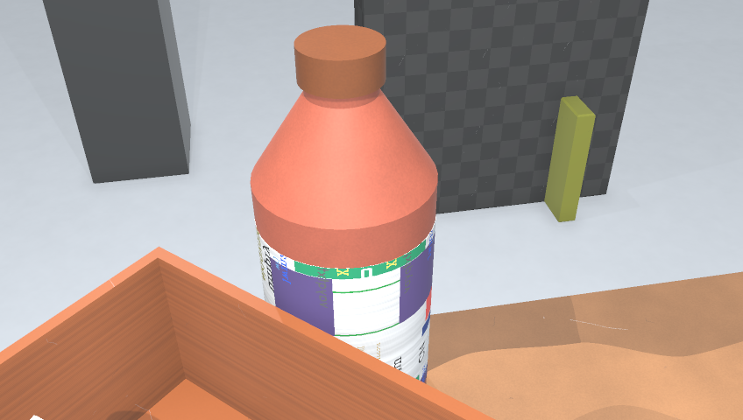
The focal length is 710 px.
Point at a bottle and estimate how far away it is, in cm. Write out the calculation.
Location: (349, 205)
Edge pixels: (336, 336), (352, 25)
Size in pixels = √((352 − 336)² + (336 − 25)²) = 311 px
Physical size ≈ 11.1 cm
Distance = focal length × physical size ÷ size in pixels = 710 × 11.1 ÷ 311 = 25.3 cm
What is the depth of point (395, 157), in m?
0.240
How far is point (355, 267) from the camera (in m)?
0.244
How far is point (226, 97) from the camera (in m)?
2.375
